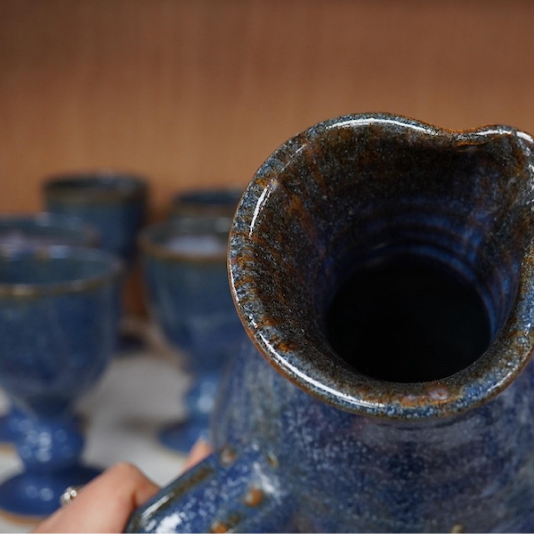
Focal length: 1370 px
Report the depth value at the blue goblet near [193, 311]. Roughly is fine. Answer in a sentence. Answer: Its depth is about 78 cm.
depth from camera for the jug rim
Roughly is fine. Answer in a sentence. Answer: That's 45 cm.
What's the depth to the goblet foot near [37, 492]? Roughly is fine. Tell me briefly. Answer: Estimated at 73 cm.
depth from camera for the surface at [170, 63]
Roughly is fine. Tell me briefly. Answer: Roughly 97 cm.
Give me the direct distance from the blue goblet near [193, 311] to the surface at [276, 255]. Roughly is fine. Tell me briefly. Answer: Estimated: 31 cm.
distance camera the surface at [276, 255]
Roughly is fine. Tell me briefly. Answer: Somewhere near 48 cm.
